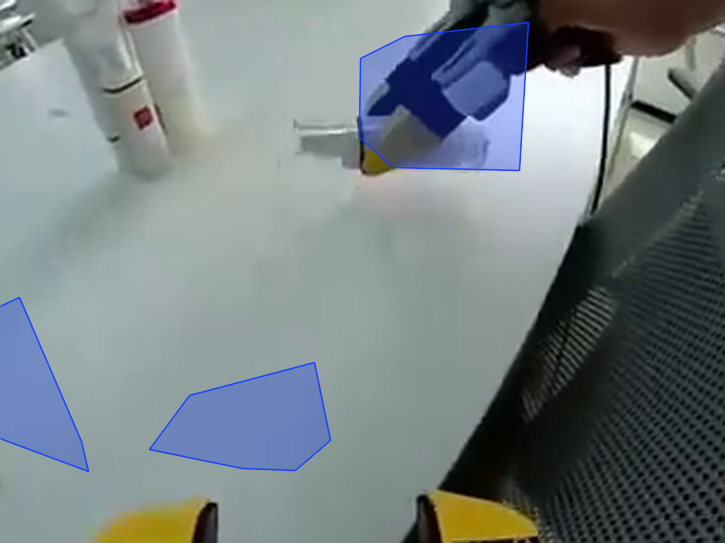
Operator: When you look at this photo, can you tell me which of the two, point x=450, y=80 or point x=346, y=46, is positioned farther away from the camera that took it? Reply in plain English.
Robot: Point x=346, y=46.
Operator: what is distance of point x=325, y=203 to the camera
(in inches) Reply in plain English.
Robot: It's about 11.9in away.
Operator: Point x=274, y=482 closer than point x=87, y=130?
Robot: Yes.
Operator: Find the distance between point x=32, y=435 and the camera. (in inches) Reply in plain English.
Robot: 7.2in.
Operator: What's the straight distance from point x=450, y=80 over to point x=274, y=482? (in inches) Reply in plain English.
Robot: Estimated: 8.2in.
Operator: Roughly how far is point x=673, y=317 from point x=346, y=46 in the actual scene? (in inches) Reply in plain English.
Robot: The distance is about 19.0in.
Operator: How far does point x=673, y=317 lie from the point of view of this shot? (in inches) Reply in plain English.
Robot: The depth is 6.8in.
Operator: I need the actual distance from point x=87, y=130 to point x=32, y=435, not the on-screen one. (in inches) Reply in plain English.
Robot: 14.1in
